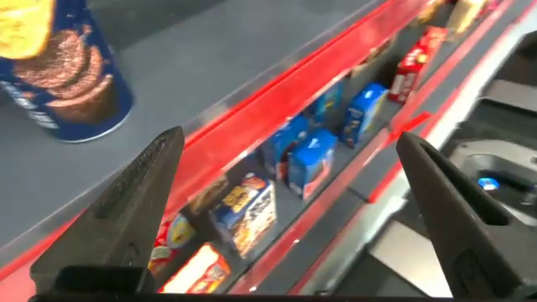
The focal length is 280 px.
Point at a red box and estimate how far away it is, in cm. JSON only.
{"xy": [413, 66], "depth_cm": 71.1}
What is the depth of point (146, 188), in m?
0.089
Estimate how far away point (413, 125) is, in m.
0.806
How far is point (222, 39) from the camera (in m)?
0.266
